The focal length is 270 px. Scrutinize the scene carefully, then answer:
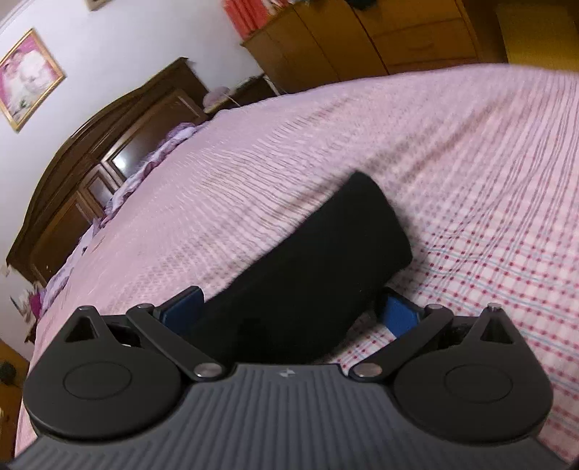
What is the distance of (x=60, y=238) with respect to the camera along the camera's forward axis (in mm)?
1479

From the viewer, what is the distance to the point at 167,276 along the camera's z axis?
261 mm

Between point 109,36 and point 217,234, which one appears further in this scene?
point 109,36

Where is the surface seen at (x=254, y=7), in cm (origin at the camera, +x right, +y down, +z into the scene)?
(-26.4, -169.8, 157.7)

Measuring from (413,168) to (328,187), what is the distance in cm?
6.6

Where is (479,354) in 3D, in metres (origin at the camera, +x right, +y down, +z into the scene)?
(0.051, 0.034, 0.053)

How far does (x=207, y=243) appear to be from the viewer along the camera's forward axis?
25.9 centimetres

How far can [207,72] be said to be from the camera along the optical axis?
1822mm

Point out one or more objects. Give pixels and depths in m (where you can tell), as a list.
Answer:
- bedcover [470, 181]
- small pale emblem [286, 373]: 0.056 m

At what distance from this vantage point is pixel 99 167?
61.21 inches

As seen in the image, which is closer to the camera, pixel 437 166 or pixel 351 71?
pixel 437 166

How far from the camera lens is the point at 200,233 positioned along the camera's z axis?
0.941 ft

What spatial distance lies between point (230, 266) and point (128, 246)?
392 millimetres

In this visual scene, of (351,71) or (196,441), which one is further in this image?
(351,71)

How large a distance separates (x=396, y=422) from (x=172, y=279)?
0.823 ft

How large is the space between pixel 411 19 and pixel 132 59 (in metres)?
1.88

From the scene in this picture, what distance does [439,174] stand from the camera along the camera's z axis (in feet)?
0.52

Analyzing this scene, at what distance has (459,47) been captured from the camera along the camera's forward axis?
2.397 feet
